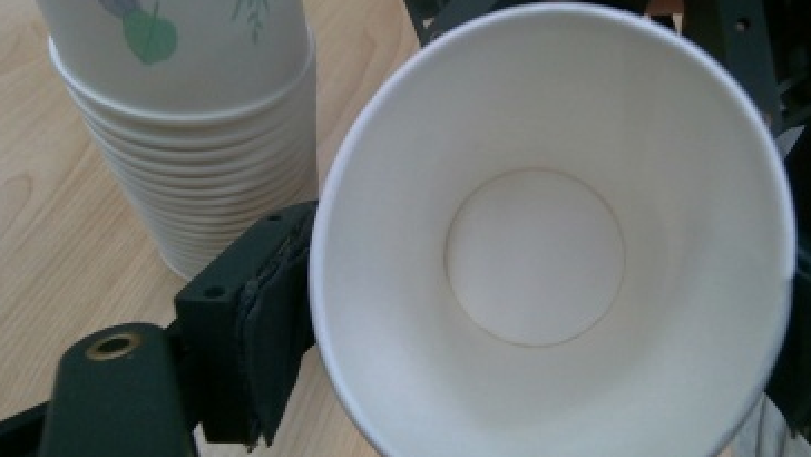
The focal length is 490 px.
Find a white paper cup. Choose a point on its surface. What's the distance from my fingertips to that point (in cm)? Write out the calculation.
Where the fingertips would meet: at (504, 231), depth ≈ 11.2 cm
White paper cup: at (553, 239), depth ≈ 13.0 cm
Forward = object depth − fingertip depth = 13.0 − 11.2 = 1.8 cm
Right of the fingertips ≈ 1.5 cm
Down from the fingertips ≈ 0.2 cm
Straight-line distance = √(forward² + right² + down²) = √(1.8² + 1.5² + 0.2²) = 2.4 cm
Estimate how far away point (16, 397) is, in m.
0.17
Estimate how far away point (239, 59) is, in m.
0.13
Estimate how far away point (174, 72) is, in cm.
12.1
